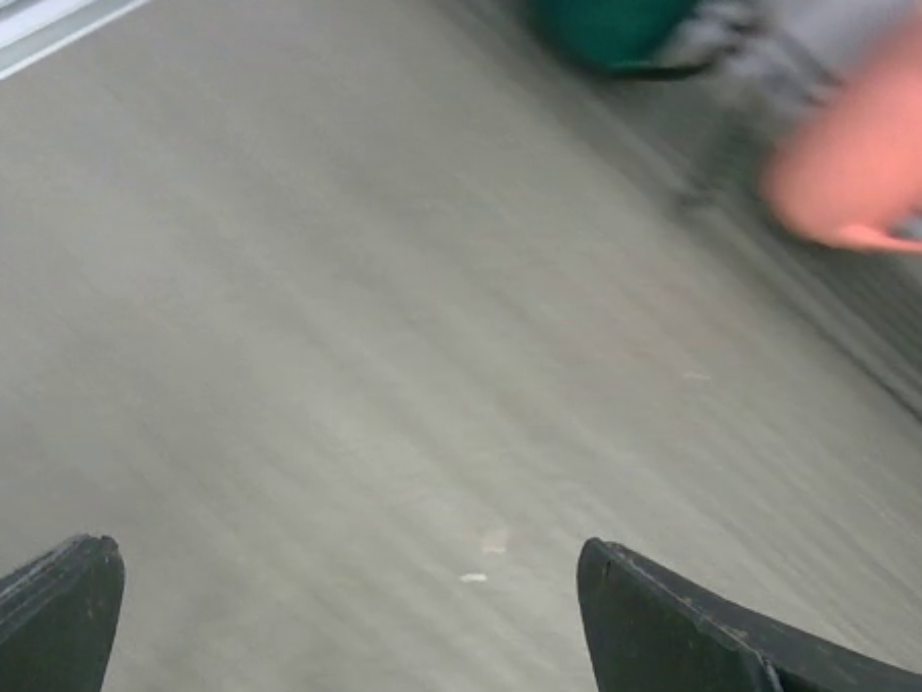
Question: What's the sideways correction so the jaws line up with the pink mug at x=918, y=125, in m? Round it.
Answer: That's 0.24 m right.

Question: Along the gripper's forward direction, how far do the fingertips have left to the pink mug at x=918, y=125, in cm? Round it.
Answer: Approx. 24 cm.

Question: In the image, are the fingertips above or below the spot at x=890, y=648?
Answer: In the image, the fingertips are above the spot at x=890, y=648.

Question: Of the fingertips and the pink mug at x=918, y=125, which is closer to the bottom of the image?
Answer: The fingertips are closer to the bottom edge than the pink mug at x=918, y=125.

